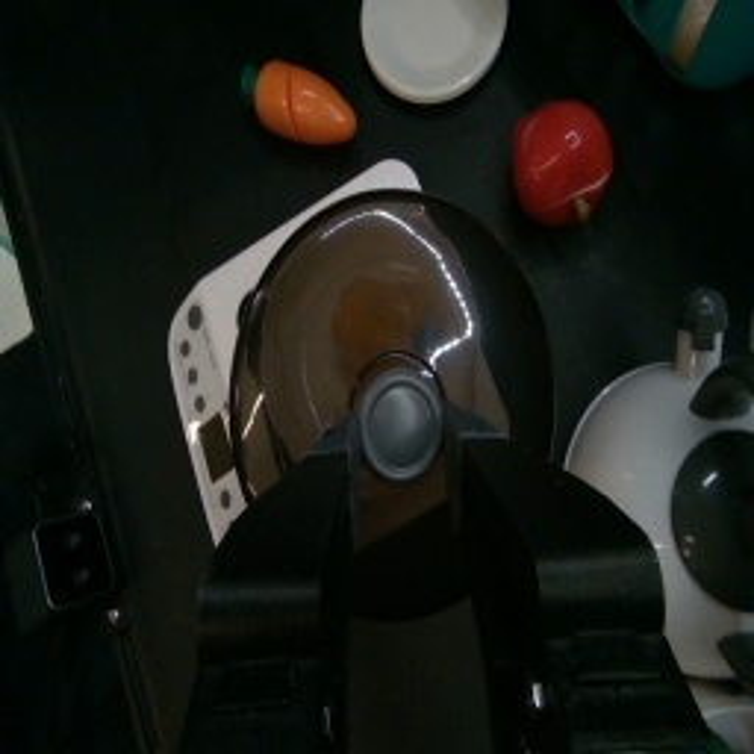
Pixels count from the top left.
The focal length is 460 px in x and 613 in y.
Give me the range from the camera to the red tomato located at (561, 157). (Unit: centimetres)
Approximately 26.1 cm
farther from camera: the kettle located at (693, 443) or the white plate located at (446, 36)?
The white plate
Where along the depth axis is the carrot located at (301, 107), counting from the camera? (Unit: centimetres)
Approximately 30.7 cm
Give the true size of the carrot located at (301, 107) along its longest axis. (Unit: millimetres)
Approximately 90 mm
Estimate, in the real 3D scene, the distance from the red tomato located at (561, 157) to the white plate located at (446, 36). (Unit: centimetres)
Approximately 11.9 cm
